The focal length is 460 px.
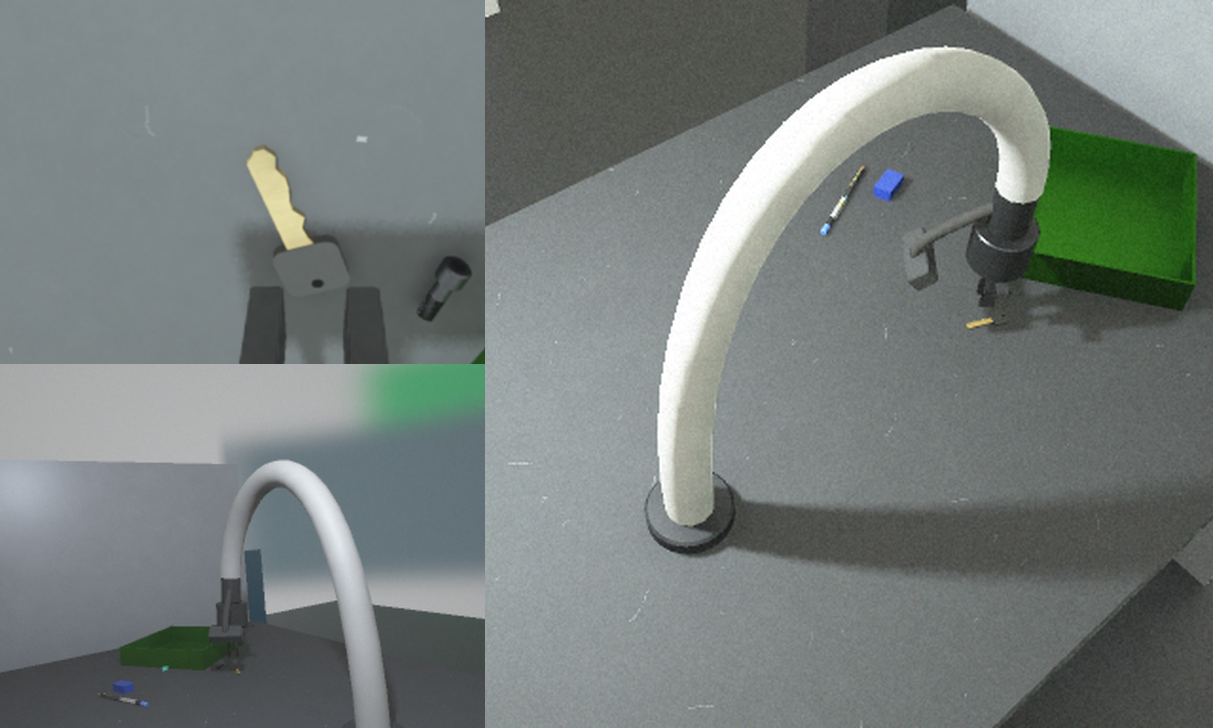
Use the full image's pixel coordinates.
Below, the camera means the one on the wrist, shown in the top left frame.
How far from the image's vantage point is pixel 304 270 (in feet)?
0.44

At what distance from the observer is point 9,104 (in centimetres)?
11.5

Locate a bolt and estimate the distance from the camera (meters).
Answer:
(447, 281), 0.126 meters

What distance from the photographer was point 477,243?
0.418 feet

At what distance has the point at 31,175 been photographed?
12.7 centimetres

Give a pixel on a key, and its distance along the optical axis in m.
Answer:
(298, 246), 0.130 m

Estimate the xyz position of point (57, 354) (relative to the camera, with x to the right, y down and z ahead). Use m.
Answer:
(-0.065, 0.062, 0.174)

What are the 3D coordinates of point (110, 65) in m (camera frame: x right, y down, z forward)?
(-0.028, -0.026, 0.107)

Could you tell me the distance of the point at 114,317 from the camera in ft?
0.52

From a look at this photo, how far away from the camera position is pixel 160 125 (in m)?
0.12

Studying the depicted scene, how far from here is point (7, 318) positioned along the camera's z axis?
163 mm

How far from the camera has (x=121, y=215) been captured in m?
0.13
